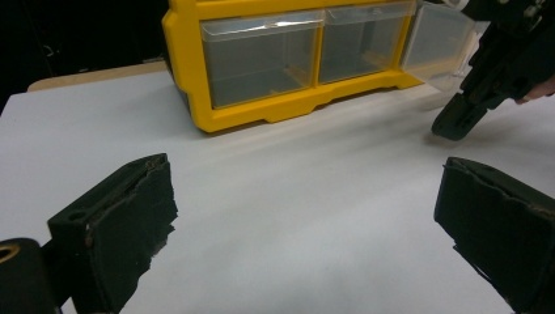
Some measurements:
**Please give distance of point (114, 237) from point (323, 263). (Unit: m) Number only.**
0.146

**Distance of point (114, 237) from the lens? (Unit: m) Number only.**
0.064

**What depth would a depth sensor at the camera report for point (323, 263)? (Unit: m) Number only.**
0.183

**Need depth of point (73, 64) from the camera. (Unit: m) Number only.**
1.165

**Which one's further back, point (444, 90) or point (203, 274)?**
point (444, 90)

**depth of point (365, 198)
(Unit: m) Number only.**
0.227

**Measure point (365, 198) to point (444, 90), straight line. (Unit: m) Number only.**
0.183

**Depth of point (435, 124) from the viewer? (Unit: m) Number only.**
0.275

